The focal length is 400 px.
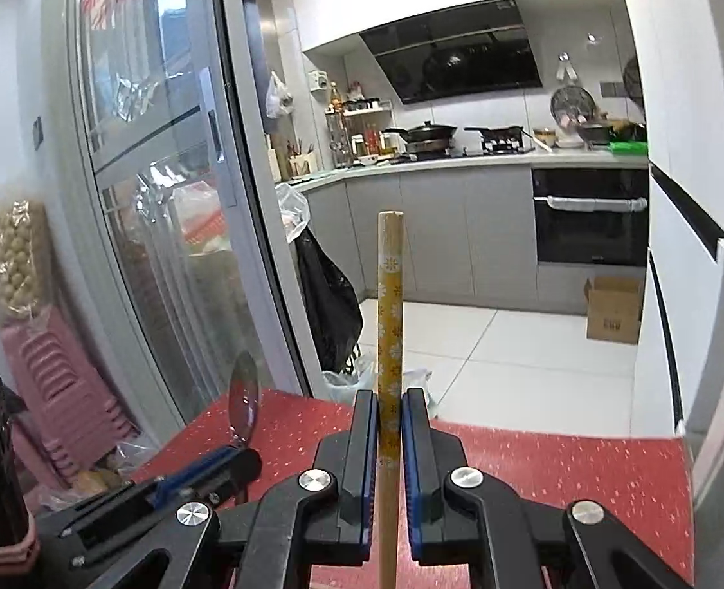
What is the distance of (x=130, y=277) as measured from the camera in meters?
1.005

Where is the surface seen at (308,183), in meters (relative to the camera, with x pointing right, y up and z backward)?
(-0.275, 0.565, -1.963)

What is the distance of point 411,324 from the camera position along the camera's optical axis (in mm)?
2033

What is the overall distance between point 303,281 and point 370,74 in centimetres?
190.9

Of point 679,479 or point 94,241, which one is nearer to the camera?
point 679,479

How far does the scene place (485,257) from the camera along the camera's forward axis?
189.9 cm

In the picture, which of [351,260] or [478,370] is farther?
[351,260]

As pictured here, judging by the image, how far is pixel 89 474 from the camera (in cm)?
111.6

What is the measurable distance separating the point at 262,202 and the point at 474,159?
4.597 feet

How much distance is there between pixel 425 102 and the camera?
2171mm

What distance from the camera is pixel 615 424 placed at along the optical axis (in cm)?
105.8

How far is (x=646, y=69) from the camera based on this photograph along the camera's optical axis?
2.323 feet

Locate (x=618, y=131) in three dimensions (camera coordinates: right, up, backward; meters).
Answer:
(1.089, 0.712, -1.332)

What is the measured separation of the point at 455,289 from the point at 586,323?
72.1 centimetres

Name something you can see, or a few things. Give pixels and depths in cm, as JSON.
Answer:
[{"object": "spoon", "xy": [244, 391], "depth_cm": 20.4}, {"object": "yellow-patterned wooden chopstick", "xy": [387, 275], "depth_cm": 11.3}, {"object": "kitchen counter", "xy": [460, 166], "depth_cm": 177.2}]

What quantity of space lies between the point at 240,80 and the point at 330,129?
6.399 ft

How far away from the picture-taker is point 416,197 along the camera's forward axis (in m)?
1.978

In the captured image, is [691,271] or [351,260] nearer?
[691,271]
